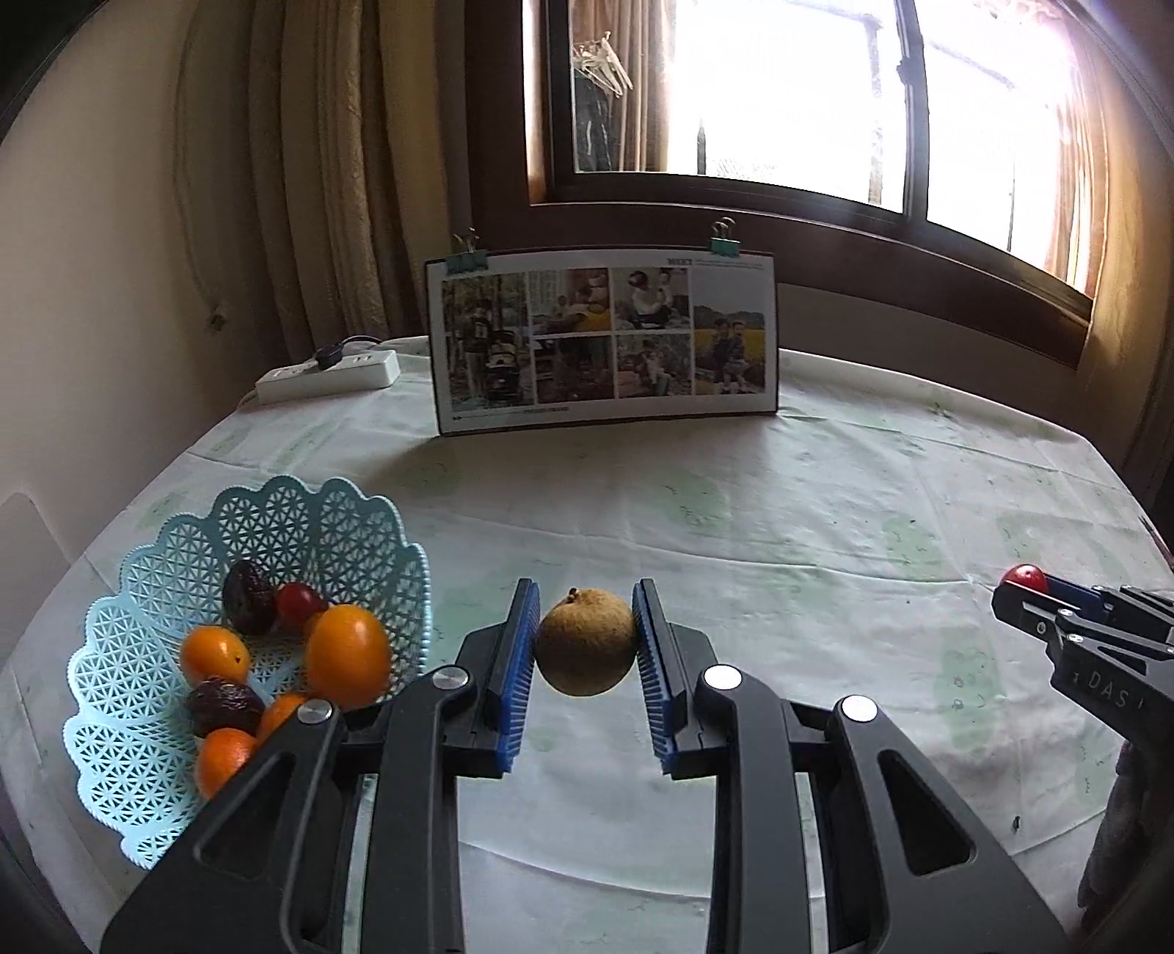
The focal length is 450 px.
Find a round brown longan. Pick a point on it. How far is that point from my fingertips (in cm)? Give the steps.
Where the fingertips would meet: at (581, 598), depth ≈ 13.1 cm
Round brown longan: at (585, 641), depth ≈ 9.9 cm
Ahead = object depth - fingertip depth = 9.9 - 13.1 = -3.2 cm
Right of the fingertips ≈ 0.1 cm
Down from the fingertips ≈ 0.2 cm
Distance = sqrt(ahead^2 + right^2 + down^2) = sqrt((-3.2)^2 + 0.1^2 + 0.2^2) = 3.2 cm
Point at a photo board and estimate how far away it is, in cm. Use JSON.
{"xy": [606, 338], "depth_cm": 34.8}
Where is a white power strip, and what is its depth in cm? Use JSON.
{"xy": [331, 375], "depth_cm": 43.9}
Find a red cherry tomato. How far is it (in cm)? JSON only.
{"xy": [299, 604], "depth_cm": 18.7}
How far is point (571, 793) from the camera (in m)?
0.142
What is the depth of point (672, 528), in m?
0.263
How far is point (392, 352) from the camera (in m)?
0.466
